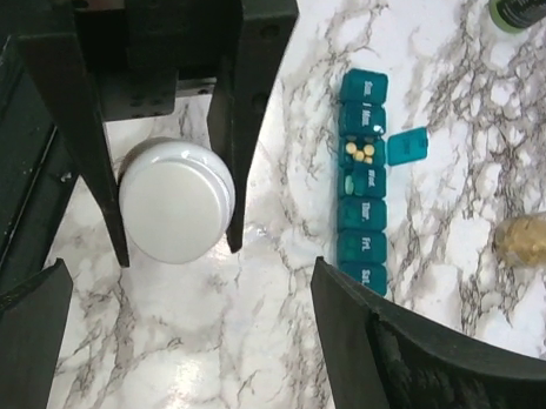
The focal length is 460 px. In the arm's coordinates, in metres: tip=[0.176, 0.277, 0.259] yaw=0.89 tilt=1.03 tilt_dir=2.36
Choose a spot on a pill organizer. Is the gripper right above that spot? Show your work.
Pill organizer: pixel (365, 155)
Where the gripper would land: (155, 286)
Offset right in the image ≈ 0.192 m
Offset up in the image ≈ 0.117 m
Image right, in the arm's axes = (cos(yaw), sin(yaw)) = (cos(0.89), sin(0.89)) = (0.629, 0.777)
Image up, in the arm's axes = (-sin(yaw), cos(yaw)) = (-0.777, 0.629)
Move = offset right × image right + offset up × image up = 0.192 × (0.629, 0.777) + 0.117 × (-0.777, 0.629) = (0.030, 0.223) m
Goal = tip + move = (0.176, 0.277) + (0.030, 0.223) = (0.206, 0.500) m
Length of the move = √(0.030² + 0.223²) = 0.225 m
Lined up (within 0.02 m)? 0.225 ≥ 0.02, so no
